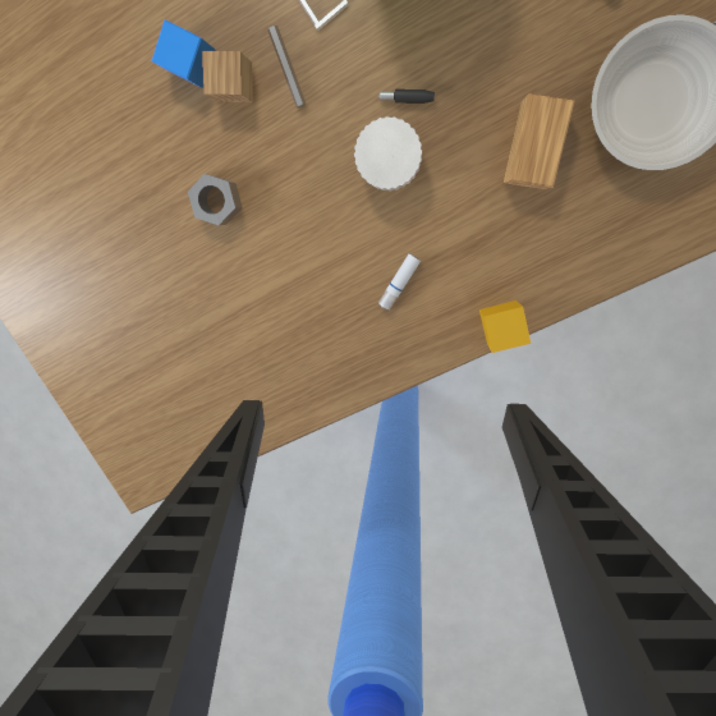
(1) Estimate the real-world distance between the cube at [228, 76] and the plug at [408, 96]. Answer in millimeters. Digits only.
Solution: 122
(2) Say whether the cube at [228, 76] sits closer to the lens than pixel [187, 210] does. True or false?
Solution: True
(3) the depth at the block at [505, 326]? Answer in millimeters. Digits only.
Solution: 370
(4) distance camera the battery at [399, 281]
Answer in millimeters. Digits only.
Solution: 387
(5) I want to know how far the plug at [408, 96] is from the camera. Answer in millimeters. Digits only.
Solution: 354
